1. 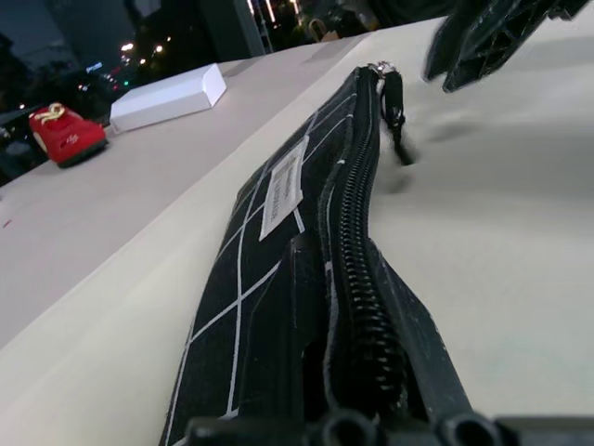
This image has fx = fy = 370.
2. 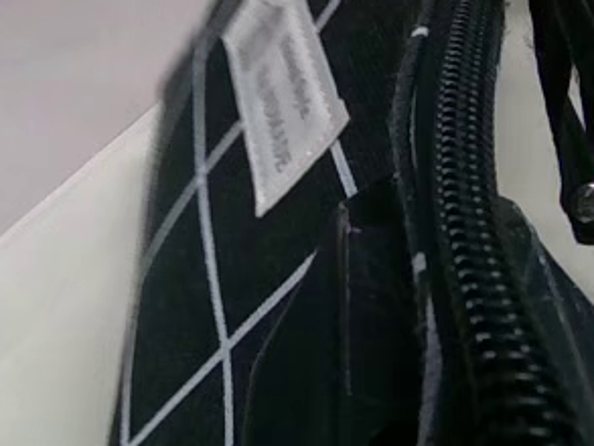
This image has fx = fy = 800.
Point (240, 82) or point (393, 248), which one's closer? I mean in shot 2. point (393, 248)
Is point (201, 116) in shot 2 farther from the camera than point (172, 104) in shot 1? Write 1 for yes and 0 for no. 0
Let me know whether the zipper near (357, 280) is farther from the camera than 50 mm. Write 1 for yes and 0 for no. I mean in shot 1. 1
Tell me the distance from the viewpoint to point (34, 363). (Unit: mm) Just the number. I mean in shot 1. 201
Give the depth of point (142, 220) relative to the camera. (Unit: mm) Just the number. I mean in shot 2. 253
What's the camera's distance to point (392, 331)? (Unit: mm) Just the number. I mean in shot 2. 73
